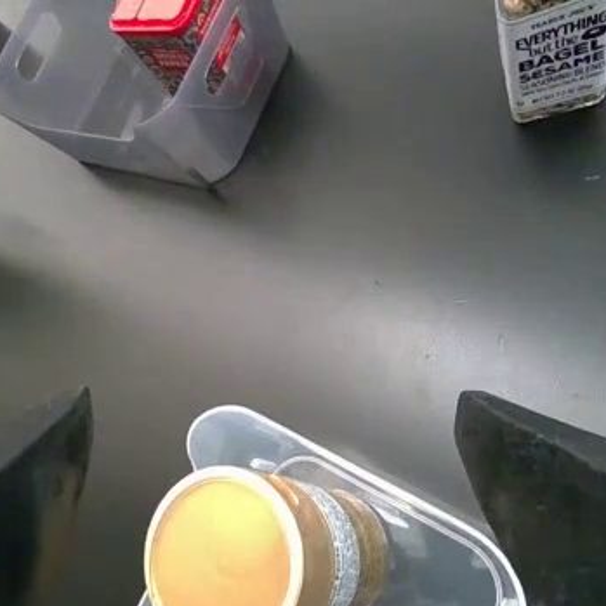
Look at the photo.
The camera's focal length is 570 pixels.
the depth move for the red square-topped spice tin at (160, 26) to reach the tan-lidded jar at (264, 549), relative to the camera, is closer
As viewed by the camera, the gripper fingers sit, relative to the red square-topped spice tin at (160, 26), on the right.
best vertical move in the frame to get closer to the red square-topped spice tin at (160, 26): up
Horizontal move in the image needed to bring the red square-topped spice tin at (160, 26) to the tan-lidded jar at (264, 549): right.
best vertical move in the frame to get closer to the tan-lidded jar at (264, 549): down
